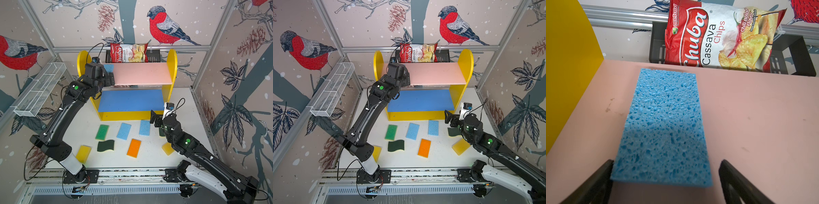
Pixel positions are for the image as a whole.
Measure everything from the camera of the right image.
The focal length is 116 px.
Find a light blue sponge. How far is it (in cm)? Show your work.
Location: (665, 114)
Endpoints: (661, 184), (668, 71)
Apparent size = √((668 − 661)² + (184 − 71)²) = 113 px
Physical size ≈ 11.8 cm
Distance from the camera = focal length × physical size / apparent size = 116 × 11.8 / 113 = 12.1 cm
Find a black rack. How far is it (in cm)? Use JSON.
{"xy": [795, 58], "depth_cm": 31.4}
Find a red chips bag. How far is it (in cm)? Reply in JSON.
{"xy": [712, 35], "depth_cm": 26.4}
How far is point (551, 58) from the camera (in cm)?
9.9
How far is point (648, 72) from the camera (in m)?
0.15
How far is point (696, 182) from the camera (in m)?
0.09
